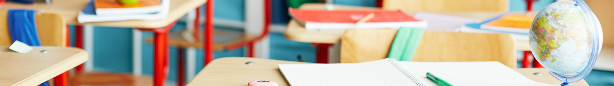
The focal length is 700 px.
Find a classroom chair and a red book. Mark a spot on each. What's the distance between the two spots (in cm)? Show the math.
Classroom chair: at (430, 46), depth ≈ 137.7 cm
Red book: at (354, 18), depth ≈ 161.6 cm
Difference in the image plane ≈ 14.9 cm
Depth difference = 161.6 − 137.7 = 23.9 cm
Straight-line distance = √(difference in the image plane² + depth difference²) = √(14.9² + 23.9²) = 28.2 cm
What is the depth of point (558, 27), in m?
0.96
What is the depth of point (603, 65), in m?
1.82
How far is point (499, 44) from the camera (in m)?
1.33
